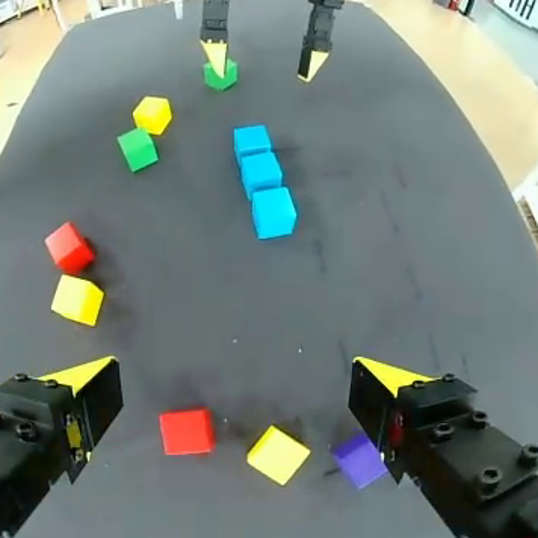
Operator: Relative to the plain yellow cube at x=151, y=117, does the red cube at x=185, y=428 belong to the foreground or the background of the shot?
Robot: The foreground.
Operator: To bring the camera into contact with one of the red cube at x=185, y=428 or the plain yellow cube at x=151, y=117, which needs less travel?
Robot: The red cube.
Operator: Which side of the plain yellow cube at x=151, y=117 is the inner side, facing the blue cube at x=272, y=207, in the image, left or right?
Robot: Right.
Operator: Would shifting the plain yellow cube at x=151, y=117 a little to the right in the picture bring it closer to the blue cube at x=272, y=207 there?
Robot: Yes.
